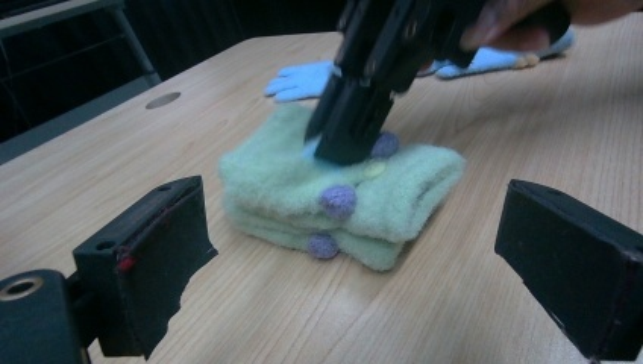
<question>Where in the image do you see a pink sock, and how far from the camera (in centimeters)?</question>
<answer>I can't find the pink sock in this picture.</answer>
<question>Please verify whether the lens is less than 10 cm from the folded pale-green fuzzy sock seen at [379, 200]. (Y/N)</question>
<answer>N</answer>
